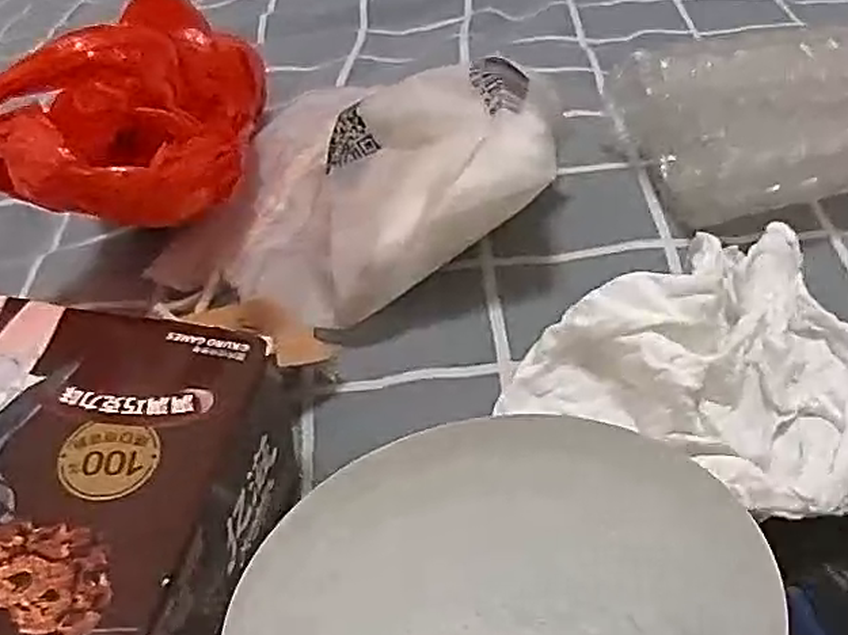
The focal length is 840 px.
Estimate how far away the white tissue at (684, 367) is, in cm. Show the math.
Actual size ≈ 6.2 cm
Endpoints: (608, 282), (817, 514)
Apparent size = sqrt((817 - 608)^2 + (514 - 282)^2) = 312 px
Depth = focal length * actual size / apparent size = 840 * 6.2 / 312 = 16.7 cm
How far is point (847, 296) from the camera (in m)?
0.21
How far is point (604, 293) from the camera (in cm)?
16.8
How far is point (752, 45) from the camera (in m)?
0.22
